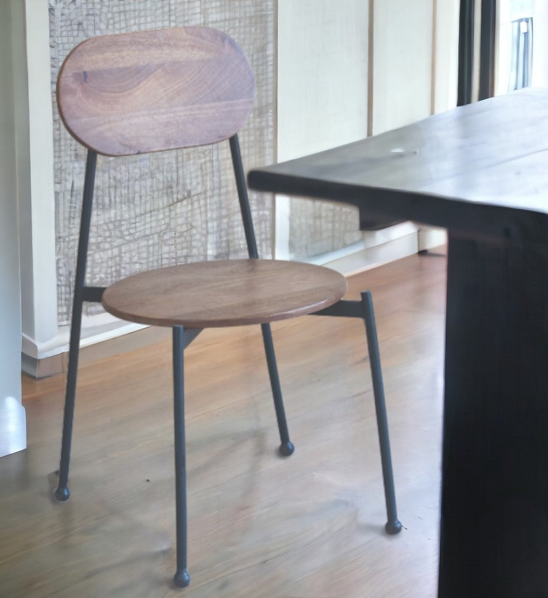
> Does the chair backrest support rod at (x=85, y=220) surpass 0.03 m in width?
No.
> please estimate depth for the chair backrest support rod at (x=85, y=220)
2.35 m.
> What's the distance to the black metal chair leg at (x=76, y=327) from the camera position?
2.38 m.
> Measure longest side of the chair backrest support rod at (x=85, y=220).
0.25 m.
